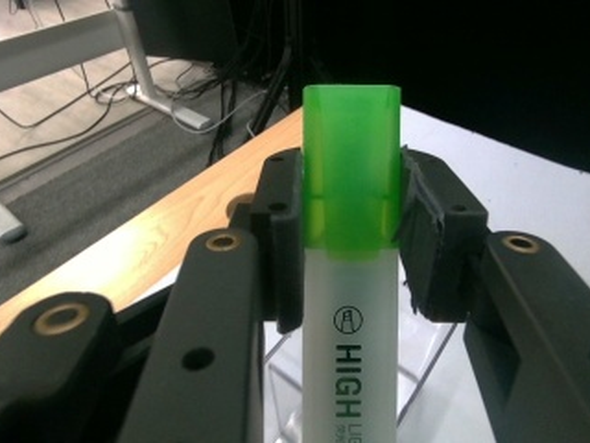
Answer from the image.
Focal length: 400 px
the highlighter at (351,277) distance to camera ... 10.5 cm
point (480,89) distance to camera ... 105.5 cm
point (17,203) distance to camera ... 134.7 cm
